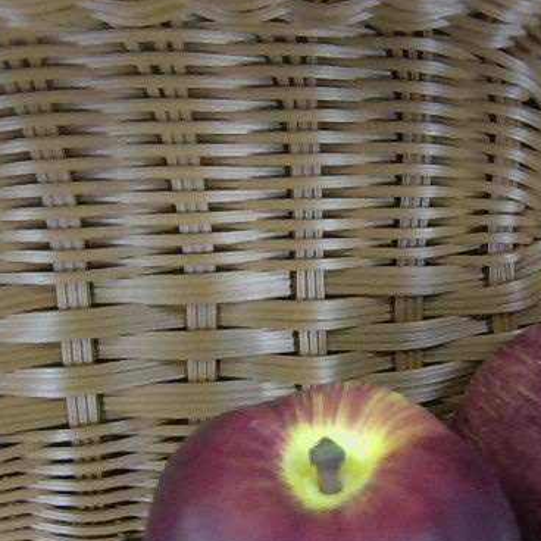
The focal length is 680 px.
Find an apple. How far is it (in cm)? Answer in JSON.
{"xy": [327, 531], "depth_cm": 12.4}
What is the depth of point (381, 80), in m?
0.186
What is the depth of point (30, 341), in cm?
18.7
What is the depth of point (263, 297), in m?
0.197
